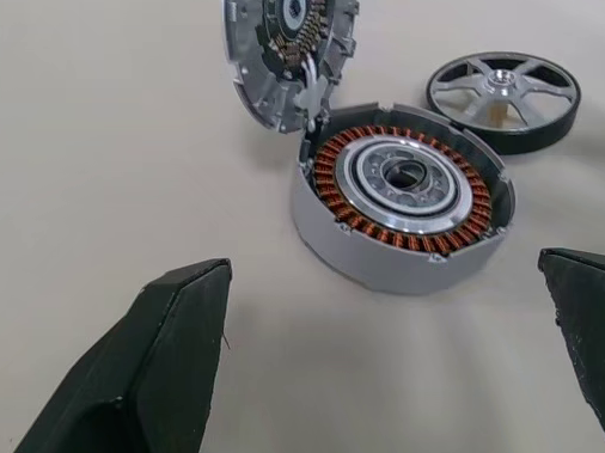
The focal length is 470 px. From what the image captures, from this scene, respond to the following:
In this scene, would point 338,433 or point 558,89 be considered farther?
point 558,89

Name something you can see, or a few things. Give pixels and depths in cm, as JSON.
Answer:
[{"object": "motor housing", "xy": [401, 195], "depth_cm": 18.5}, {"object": "spoked rotor", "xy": [503, 99], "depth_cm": 25.2}]

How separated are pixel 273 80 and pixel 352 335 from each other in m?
0.096

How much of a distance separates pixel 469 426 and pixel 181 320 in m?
0.120

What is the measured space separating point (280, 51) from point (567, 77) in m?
0.177

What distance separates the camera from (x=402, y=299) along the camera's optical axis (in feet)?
0.601

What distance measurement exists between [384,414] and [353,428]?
0.012 m

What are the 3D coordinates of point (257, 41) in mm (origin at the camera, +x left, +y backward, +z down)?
(15, -154, -61)

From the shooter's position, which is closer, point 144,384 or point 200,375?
point 144,384

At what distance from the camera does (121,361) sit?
6.6cm

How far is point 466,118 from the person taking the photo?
241 millimetres

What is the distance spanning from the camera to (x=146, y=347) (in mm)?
68

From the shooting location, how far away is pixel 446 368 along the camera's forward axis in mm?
167

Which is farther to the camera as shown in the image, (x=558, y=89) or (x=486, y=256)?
(x=558, y=89)

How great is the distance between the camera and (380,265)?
0.173 meters

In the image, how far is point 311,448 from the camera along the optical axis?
142mm

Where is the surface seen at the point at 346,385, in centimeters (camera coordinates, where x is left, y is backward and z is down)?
(-1.5, -15.7, 5.4)

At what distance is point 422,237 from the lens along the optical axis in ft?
0.576
